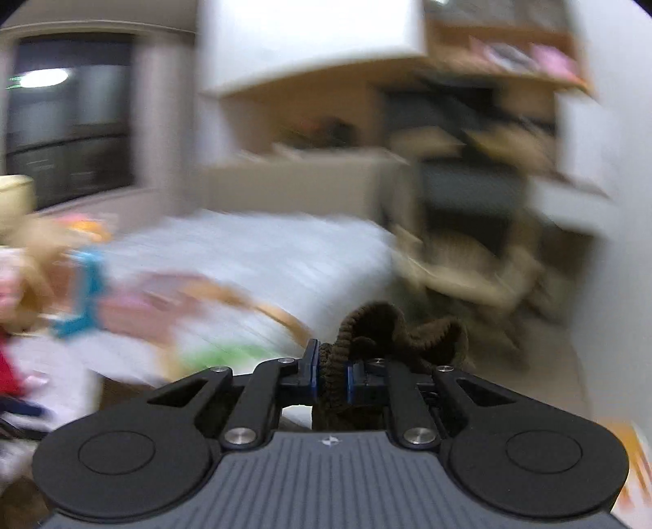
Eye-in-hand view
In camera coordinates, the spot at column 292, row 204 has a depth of 1.56 meters.
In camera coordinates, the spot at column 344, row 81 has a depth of 1.61 meters.
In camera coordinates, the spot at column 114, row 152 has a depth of 1.88 meters.
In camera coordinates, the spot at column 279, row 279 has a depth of 0.75 meters.
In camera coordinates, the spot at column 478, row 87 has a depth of 0.64 meters.
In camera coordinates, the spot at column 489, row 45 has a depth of 1.17 meters.
